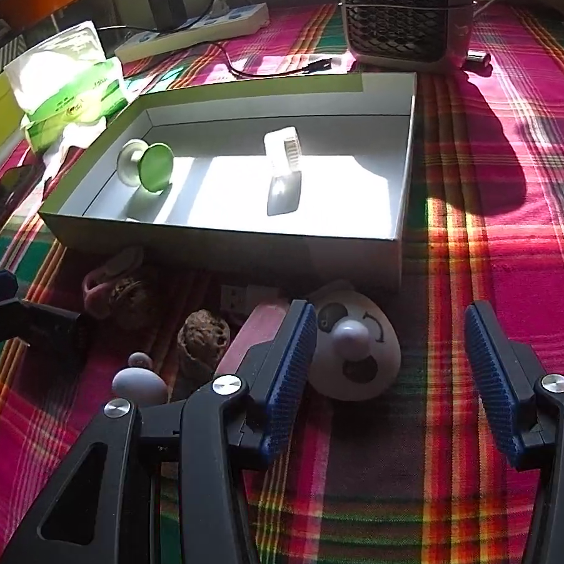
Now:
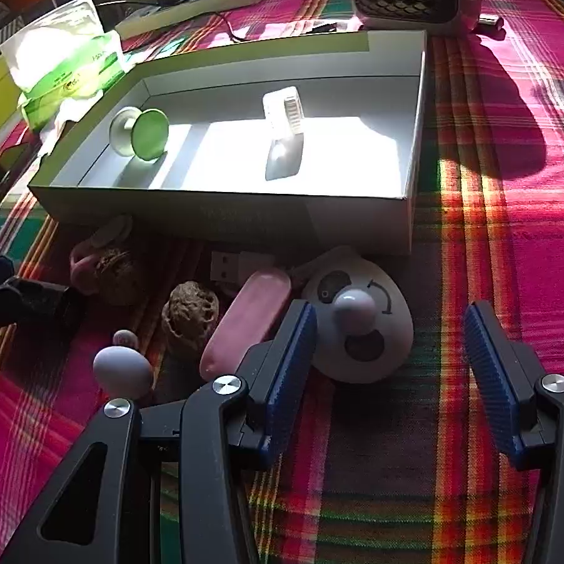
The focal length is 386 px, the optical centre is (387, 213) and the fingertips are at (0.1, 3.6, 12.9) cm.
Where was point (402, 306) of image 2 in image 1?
[392, 335]
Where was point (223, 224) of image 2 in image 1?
[228, 257]
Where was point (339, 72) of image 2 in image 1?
[334, 110]
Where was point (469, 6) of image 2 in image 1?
[458, 43]
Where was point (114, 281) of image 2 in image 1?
[128, 308]
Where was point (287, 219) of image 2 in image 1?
[289, 255]
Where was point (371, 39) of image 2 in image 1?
[365, 80]
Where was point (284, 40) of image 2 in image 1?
[282, 77]
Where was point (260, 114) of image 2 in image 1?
[260, 151]
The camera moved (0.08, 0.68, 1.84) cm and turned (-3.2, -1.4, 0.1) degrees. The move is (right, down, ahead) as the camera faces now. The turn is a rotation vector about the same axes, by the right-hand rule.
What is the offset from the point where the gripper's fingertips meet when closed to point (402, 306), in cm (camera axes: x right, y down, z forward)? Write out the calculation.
Same point in image 1: (392, 335)
Lens distortion: small
Without the rotation = (392, 335) rotated by (3.2, 1.4, -0.1) degrees = (401, 312)
Shift in y = 312 − 306 = 6 px, too small to triangulate
Estimated depth ≈ 12.8 cm
Right of the camera = (x − centre x) × depth / focal length = (402 − 387) × 12.8 / 386 = 0.5 cm
Down from the camera = (y − centre y) × depth / focal length = (306 − 213) × 12.8 / 386 = 3.1 cm
From the fingertips = (right, down, depth) − fingertips = (0.5, 3.1, 12.8) − (0.1, 3.6, 12.9) = (0.4, -0.5, -0.1) cm
Between the fingers? yes
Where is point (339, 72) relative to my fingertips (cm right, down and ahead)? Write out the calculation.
Same point in image 1: (334, 110)
Lens distortion: too large to triangulate
Estimated depth ≈ 25.1 cm
Right of the camera ≈ -3.3 cm
Down from the camera ≈ -9.7 cm
From the fingertips = (right, down, depth) − fingertips = (-3.3, -9.7, 25.1) − (0.1, 3.6, 12.9) = (-3.4, -13.3, 12.2) cm
Between the fingers? no
